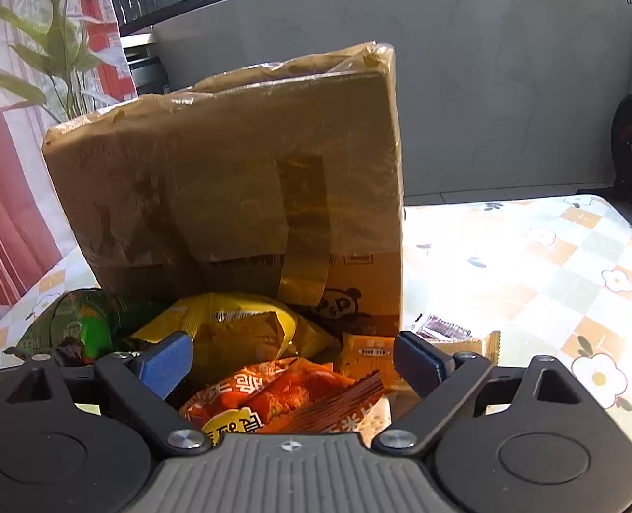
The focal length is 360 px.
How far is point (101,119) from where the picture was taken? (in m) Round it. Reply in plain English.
Seen from the camera, point (101,119) lies at a depth of 0.21 m.

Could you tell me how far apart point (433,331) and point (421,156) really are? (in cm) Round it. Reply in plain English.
The straight-line distance between point (433,331) and point (421,156) is 130 cm.

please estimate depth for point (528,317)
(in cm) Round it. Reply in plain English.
Point (528,317) has a depth from the camera of 28 cm.

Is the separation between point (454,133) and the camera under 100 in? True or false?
True.

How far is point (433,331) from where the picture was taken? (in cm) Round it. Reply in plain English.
Point (433,331) lies at roughly 29 cm from the camera.

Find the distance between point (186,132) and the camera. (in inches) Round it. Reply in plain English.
From the viewpoint of this photo, point (186,132) is 8 in away.

